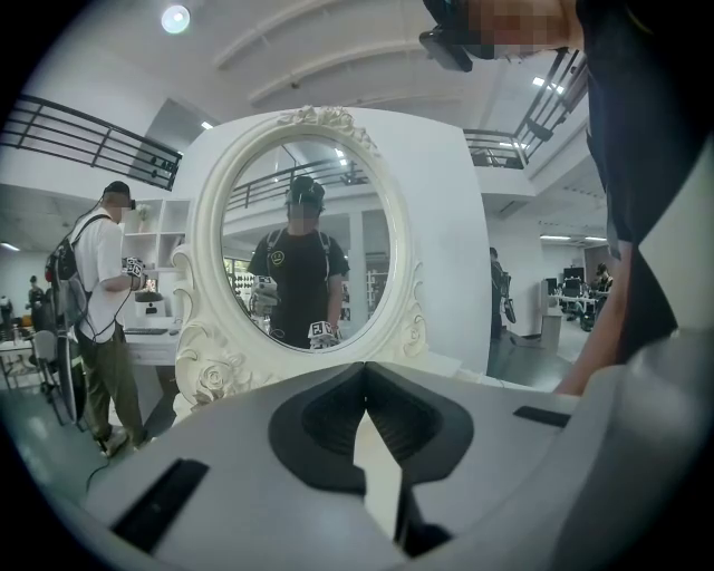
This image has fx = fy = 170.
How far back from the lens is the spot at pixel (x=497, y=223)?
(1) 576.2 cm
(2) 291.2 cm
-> 2
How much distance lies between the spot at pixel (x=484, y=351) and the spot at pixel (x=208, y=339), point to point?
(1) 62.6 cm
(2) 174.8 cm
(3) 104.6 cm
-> 3
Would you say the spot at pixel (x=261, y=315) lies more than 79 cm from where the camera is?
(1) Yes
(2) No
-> 2
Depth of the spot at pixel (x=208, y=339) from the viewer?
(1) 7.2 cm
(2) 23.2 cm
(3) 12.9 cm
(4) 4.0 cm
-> 2
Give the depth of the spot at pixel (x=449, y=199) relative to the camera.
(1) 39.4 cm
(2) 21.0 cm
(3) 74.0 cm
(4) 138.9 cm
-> 3
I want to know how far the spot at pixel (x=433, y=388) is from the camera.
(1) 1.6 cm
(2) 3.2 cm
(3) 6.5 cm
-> 3
